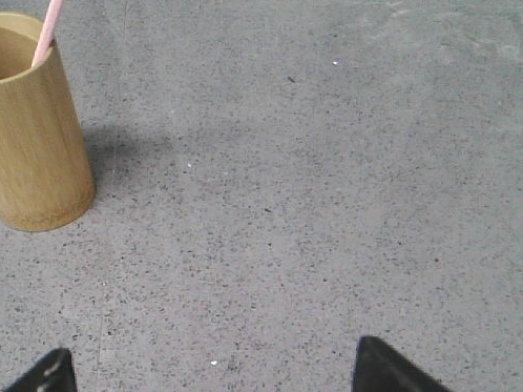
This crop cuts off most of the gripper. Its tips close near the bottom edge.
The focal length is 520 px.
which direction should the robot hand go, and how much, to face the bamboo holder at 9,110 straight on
Move 0.121 meters to the left and 0.035 meters up.
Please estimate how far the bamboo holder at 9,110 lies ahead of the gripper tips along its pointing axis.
About 0.209 meters along the axis.
